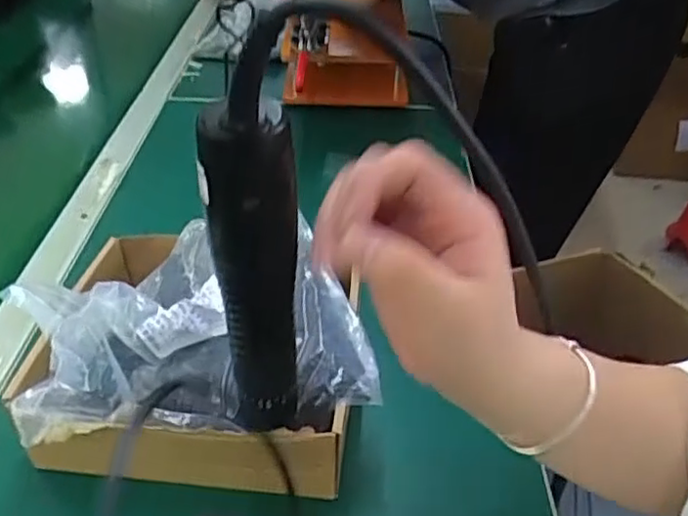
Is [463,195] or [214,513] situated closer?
[463,195]

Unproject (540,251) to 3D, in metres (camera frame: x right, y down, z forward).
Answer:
(0.332, -0.011, 1.105)

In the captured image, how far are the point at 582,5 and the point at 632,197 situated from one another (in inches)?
57.49

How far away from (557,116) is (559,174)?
113mm

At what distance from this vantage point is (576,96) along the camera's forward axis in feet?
2.939

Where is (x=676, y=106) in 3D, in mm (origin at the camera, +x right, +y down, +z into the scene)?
(872, -398, 1715)

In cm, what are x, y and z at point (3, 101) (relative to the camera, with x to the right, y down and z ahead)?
(-71.6, -33.0, 137.6)

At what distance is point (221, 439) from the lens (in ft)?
1.258

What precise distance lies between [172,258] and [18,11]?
1130 millimetres

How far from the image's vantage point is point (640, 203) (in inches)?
81.33

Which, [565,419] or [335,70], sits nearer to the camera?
[565,419]

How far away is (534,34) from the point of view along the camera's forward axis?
31.96 inches

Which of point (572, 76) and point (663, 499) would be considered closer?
point (663, 499)

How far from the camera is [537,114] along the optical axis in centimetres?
90.6

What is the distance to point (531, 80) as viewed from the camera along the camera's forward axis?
0.859m

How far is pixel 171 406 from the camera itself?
1.311 ft

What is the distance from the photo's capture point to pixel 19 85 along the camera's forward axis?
4.538 ft

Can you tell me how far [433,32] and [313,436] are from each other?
80.9cm

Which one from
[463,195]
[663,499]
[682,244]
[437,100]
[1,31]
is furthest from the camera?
[682,244]

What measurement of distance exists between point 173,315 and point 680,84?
160.4 centimetres

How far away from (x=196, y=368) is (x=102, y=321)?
64 millimetres

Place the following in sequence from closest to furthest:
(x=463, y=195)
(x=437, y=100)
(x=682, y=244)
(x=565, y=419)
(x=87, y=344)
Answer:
1. (x=437, y=100)
2. (x=463, y=195)
3. (x=565, y=419)
4. (x=87, y=344)
5. (x=682, y=244)

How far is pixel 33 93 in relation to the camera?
1.453 metres
